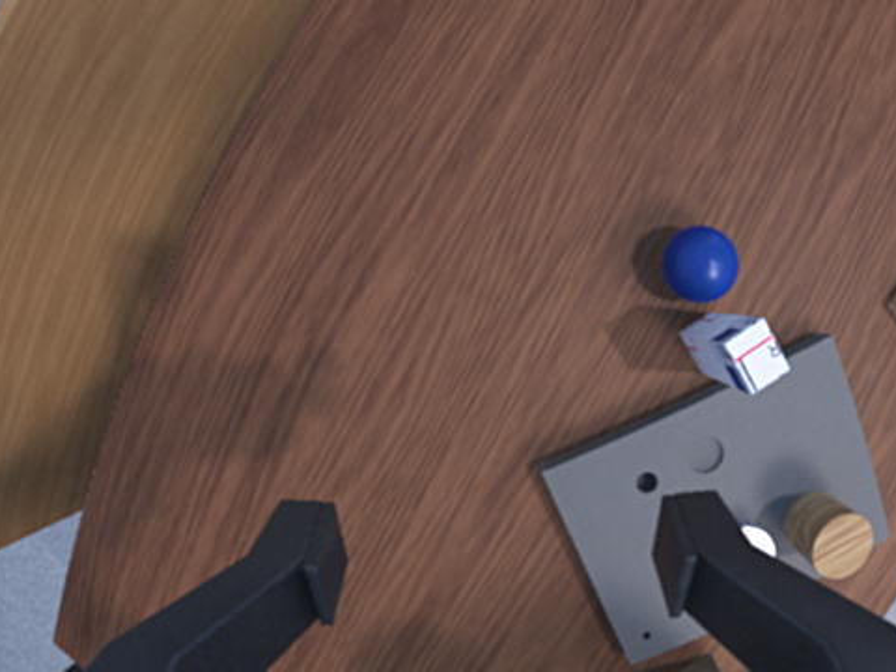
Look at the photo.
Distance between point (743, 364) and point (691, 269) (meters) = 0.07 m
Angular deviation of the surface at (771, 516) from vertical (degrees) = 90°
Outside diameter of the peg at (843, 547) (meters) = 0.04 m
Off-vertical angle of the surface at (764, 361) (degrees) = 90°
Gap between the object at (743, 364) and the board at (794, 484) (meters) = 0.01 m
